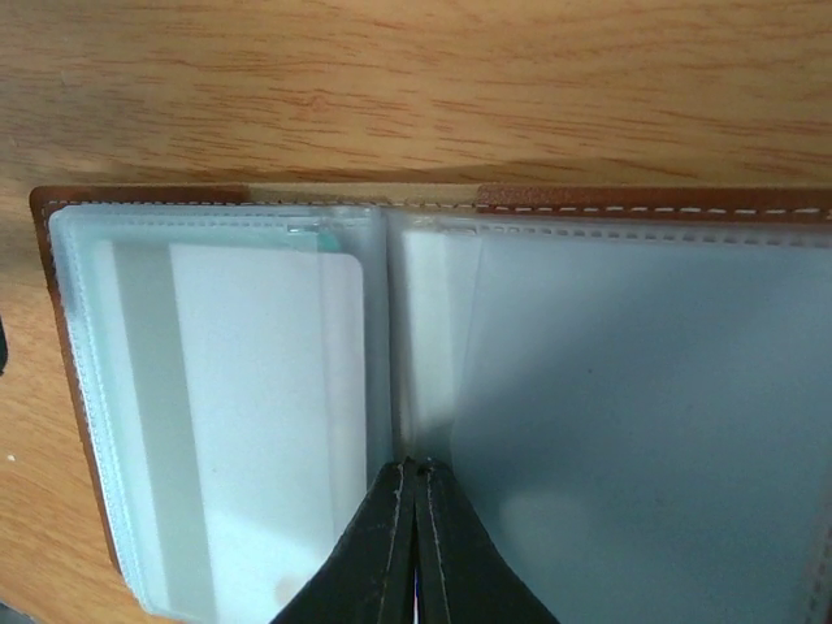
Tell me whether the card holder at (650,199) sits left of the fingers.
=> No.
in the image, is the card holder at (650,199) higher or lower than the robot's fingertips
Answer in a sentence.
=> The card holder at (650,199) is higher in the image.
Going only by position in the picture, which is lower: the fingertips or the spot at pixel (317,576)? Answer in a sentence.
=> The spot at pixel (317,576) is lower in the picture.
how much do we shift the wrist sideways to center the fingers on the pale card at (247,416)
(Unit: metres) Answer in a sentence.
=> The lateral move that lines the hand up with the pale card at (247,416) is 0.031 meters left.
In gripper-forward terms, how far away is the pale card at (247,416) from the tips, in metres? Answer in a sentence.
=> The approach depth from the fingertips to the pale card at (247,416) is about 0.005 meters.
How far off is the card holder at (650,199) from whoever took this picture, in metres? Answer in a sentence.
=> The camera sees the card holder at (650,199) at a depth of 0.071 meters.
